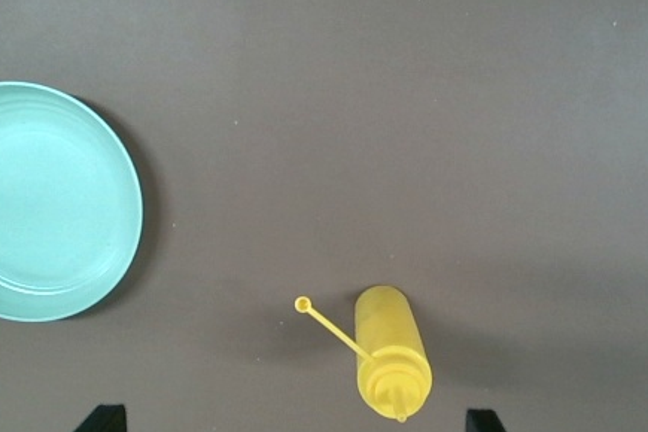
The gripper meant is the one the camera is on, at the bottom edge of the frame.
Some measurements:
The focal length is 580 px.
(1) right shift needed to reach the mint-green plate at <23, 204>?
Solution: No.
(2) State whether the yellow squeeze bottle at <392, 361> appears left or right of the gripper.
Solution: The yellow squeeze bottle at <392, 361>? right.
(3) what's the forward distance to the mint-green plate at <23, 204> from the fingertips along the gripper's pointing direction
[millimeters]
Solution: Roughly 331 mm ahead of the tips.
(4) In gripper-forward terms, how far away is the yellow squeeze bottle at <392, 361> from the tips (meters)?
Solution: 0.184 m in the pointing direction.
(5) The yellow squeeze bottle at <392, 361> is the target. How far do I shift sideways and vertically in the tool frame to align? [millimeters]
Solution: You'd move 45 mm right and 54 mm down.
